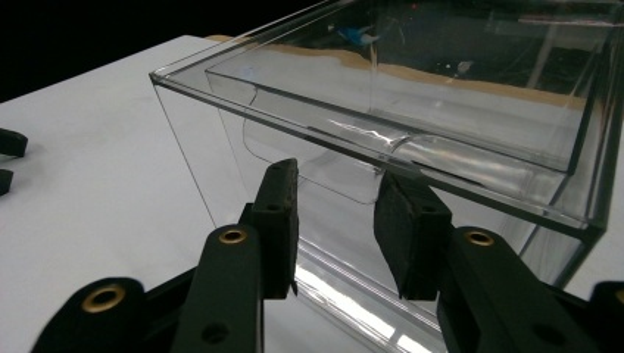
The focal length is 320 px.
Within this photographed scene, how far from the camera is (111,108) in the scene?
38.5cm

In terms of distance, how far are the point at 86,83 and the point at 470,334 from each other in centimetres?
55.1

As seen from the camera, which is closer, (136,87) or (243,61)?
(243,61)

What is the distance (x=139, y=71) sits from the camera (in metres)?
0.470

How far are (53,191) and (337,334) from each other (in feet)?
0.870

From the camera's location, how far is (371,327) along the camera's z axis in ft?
0.527

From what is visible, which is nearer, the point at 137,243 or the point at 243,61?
the point at 243,61

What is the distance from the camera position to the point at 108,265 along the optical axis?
0.671 feet

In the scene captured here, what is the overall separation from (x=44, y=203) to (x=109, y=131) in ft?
0.355

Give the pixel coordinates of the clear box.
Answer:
[411, 125]

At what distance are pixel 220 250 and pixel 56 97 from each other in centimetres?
49.6

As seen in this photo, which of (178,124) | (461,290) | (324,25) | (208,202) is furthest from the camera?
(324,25)

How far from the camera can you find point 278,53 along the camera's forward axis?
0.602ft

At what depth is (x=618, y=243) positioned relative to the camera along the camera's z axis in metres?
0.184

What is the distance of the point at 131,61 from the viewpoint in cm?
50.7

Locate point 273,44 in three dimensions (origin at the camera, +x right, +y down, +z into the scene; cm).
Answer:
(-2.1, -7.3, 17.7)

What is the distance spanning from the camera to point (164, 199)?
0.249 meters

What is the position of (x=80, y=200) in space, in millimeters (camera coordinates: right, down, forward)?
(-187, 20, 257)
